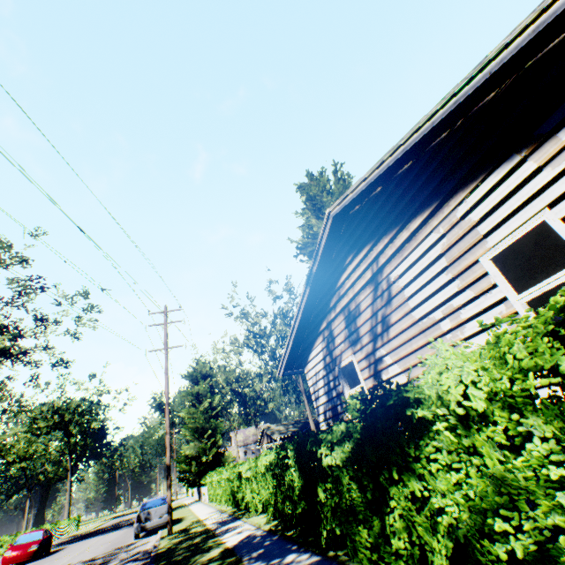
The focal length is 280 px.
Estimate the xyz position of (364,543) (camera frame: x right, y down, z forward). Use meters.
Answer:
(1.16, 3.70, 4.01)

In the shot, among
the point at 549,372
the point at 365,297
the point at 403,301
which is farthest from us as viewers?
the point at 365,297

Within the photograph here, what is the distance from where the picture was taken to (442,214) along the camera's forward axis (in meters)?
4.93

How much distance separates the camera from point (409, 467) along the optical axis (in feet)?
11.3

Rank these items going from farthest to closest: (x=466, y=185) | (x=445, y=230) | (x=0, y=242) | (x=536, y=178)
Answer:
(x=0, y=242) > (x=445, y=230) > (x=466, y=185) > (x=536, y=178)

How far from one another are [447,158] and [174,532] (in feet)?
57.9

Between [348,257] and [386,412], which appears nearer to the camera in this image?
[386,412]

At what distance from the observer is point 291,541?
6605 millimetres

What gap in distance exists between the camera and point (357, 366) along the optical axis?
726 centimetres

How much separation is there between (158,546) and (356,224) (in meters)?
13.6

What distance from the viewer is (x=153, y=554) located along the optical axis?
372 inches

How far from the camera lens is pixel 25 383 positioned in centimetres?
2395

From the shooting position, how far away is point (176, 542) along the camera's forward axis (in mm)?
10484

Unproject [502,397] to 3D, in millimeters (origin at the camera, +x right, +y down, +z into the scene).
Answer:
(1986, 1039, 2547)

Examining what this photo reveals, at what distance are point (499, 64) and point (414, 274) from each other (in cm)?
326

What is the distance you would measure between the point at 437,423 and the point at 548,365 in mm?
1278

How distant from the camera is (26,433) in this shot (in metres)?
47.6

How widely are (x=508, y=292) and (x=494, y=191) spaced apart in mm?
1494

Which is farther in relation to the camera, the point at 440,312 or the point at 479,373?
the point at 440,312

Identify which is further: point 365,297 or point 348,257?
point 348,257

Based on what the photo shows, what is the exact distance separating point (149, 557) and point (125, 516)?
4731 centimetres

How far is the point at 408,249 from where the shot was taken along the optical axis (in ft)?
18.5

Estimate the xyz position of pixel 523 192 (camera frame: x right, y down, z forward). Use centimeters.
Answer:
(325, -121, 382)
